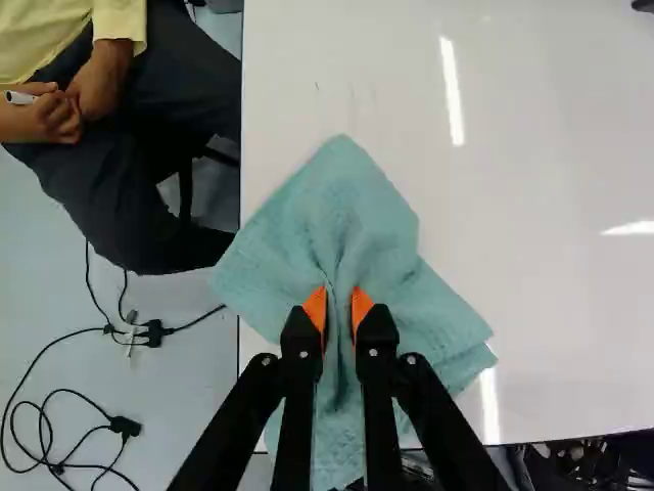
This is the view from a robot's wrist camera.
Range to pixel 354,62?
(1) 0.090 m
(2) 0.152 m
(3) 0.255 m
3
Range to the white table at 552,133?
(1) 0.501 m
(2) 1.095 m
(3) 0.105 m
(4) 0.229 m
4
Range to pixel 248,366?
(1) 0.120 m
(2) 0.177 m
1
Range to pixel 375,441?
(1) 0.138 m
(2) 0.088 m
2
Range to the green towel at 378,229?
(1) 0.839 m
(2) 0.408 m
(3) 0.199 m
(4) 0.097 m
3
